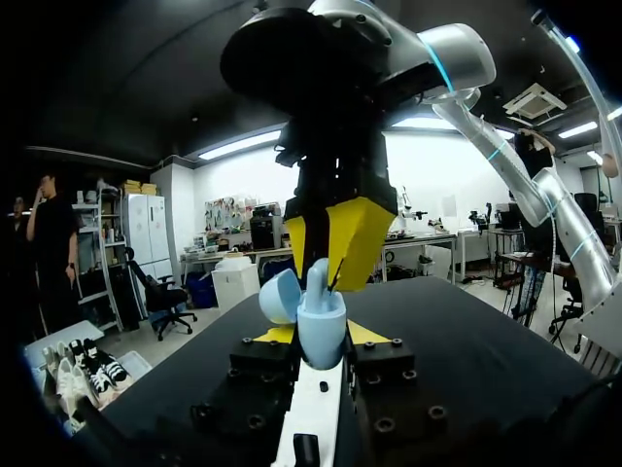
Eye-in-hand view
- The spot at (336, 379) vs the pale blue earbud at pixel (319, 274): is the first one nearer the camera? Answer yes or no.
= No.
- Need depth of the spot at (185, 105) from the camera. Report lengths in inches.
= 88.2
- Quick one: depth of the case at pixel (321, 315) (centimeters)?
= 9.1
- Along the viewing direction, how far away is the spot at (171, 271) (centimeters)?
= 275.2
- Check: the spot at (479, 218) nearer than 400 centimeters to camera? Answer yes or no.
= Yes.
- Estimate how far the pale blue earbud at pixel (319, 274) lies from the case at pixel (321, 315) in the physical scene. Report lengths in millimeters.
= 20
